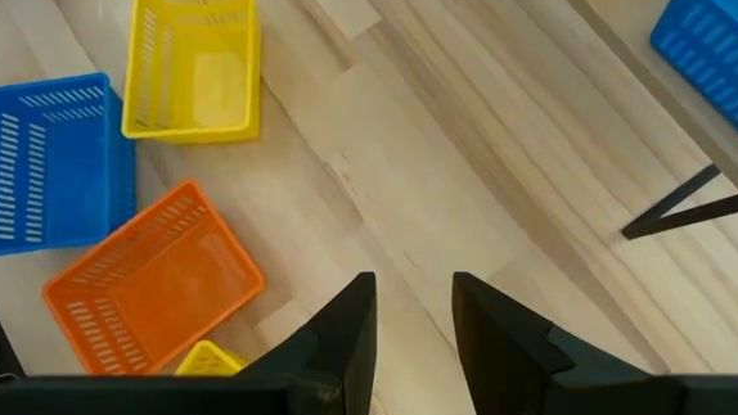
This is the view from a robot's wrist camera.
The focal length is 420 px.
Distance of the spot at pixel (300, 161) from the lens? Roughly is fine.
16 inches
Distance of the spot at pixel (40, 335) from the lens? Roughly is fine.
16 inches
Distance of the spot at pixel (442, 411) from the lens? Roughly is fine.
14 inches
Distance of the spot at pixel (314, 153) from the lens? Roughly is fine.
16 inches
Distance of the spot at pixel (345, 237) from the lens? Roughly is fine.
15 inches
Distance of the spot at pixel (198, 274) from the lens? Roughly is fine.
15 inches
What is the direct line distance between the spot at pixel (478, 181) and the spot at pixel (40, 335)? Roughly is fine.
17 inches
